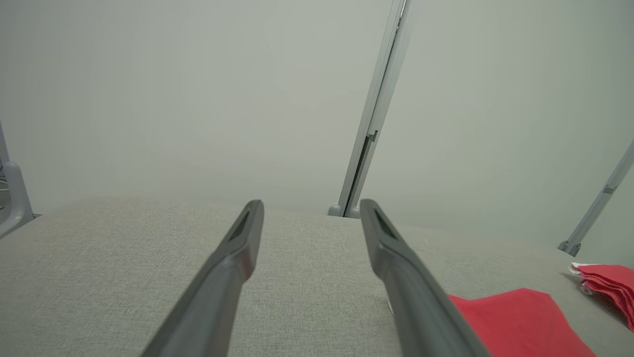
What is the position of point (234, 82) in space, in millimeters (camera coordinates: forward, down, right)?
(613, -278, -215)

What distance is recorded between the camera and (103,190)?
67.4cm

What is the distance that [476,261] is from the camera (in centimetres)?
41.3

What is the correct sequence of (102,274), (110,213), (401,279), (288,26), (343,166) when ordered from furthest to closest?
1. (343,166)
2. (288,26)
3. (110,213)
4. (102,274)
5. (401,279)

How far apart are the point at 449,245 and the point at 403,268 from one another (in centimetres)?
44.5

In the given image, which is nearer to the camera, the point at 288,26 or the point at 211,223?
the point at 211,223

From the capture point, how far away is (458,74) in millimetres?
675

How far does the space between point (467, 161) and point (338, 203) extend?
1.463 ft

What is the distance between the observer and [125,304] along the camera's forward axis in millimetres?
213

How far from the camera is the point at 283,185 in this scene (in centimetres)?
74.3

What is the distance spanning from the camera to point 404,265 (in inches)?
2.84

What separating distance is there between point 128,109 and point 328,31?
55.0 centimetres

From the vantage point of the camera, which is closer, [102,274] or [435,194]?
[102,274]

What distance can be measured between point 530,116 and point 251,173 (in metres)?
0.901

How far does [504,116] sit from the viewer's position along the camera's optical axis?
2.420 feet

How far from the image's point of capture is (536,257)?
1.547ft

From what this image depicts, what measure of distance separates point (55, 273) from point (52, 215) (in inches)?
5.56

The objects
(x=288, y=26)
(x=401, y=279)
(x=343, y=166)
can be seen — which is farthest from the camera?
(x=343, y=166)

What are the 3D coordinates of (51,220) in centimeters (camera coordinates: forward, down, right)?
(30.5, 4.1, -35.8)

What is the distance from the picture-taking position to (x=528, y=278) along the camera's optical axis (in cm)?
39.7

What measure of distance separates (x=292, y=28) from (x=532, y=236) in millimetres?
1159

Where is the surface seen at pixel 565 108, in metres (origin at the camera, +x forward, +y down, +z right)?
(0.748, -0.271, 0.817)

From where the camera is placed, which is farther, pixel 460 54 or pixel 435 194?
pixel 435 194
